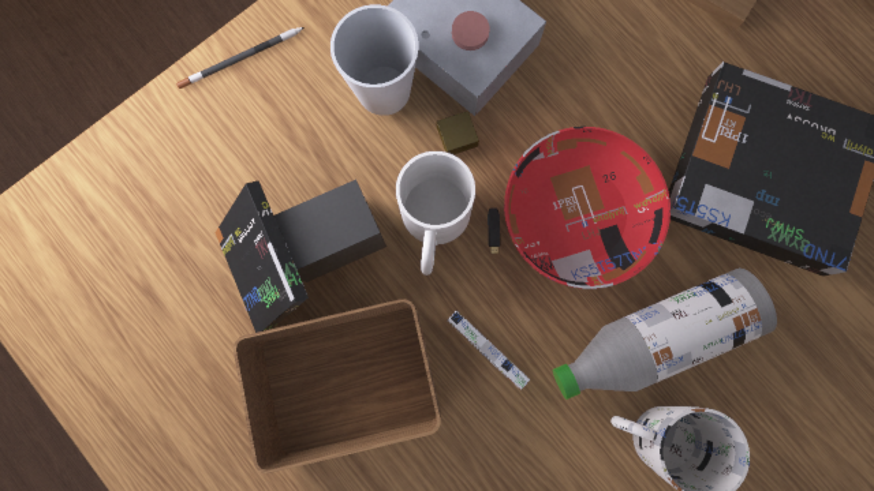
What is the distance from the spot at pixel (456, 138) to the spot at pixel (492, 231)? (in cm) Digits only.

9.9

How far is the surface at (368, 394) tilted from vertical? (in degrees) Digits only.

90

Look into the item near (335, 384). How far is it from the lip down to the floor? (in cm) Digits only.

8.9

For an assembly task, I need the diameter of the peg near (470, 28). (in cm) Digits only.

3.6

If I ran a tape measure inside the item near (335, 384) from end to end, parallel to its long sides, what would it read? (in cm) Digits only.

15.2

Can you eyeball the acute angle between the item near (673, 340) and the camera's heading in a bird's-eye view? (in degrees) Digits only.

68

